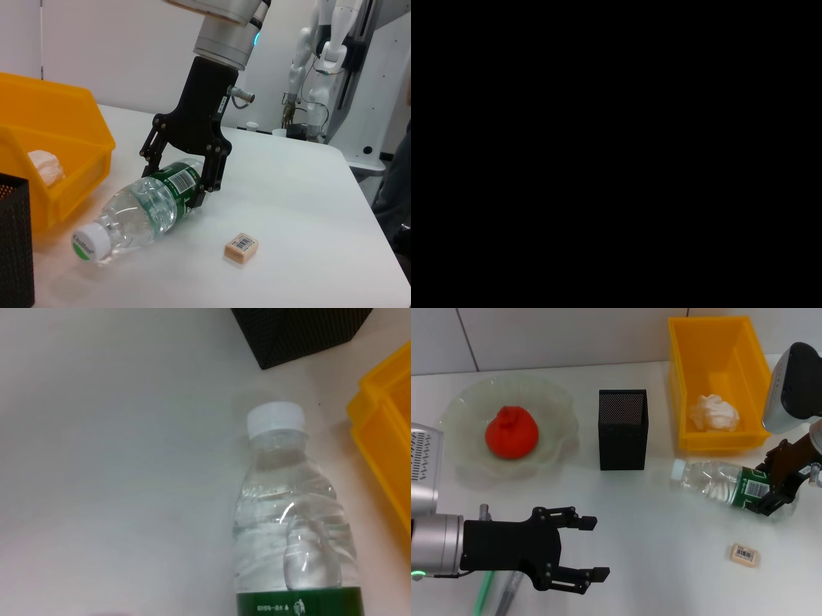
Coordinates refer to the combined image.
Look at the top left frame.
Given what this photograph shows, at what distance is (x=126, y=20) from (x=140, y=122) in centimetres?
18.8

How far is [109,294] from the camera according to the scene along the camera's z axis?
1.070 ft

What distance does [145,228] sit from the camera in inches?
14.43

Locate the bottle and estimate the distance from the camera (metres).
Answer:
[148, 212], 0.370 metres

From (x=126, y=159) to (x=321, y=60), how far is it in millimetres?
1423

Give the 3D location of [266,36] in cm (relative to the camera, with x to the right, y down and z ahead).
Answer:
(40.5, -74.6, 245.2)

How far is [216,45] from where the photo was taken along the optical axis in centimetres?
35.9

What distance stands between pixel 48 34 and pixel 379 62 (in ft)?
5.193

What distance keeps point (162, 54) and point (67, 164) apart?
0.350 metres

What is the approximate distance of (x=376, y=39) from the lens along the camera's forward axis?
1.813 metres

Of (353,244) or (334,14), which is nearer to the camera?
(353,244)

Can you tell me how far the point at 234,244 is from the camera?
389mm

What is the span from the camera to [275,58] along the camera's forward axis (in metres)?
2.487

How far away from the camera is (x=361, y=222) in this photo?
0.492 m

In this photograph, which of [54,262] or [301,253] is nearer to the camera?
[54,262]

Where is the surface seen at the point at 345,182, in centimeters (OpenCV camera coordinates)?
(21.9, 4.1, 59.5)

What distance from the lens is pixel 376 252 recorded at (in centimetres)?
43.6

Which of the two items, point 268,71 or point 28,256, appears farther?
point 268,71
